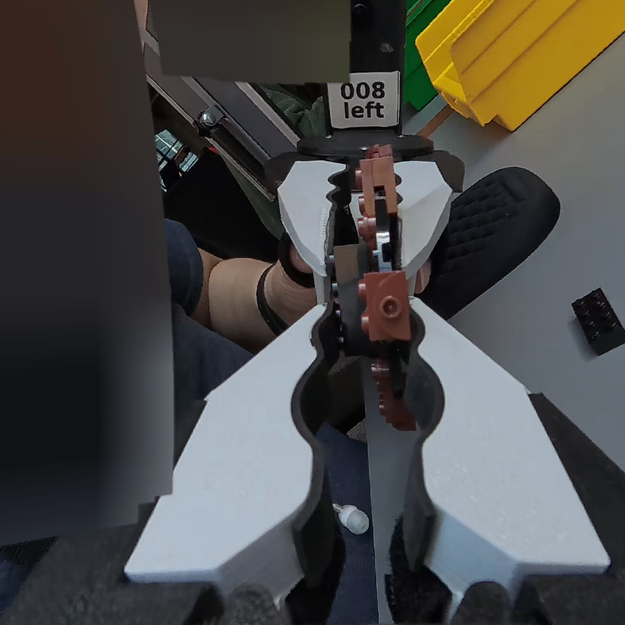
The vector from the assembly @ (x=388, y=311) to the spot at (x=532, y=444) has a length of 5 centimeters.
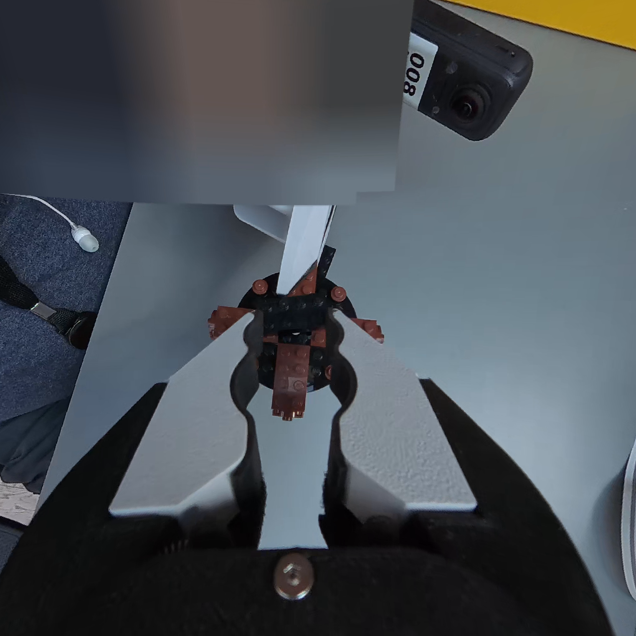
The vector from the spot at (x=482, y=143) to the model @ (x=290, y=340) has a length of 29 centimeters.
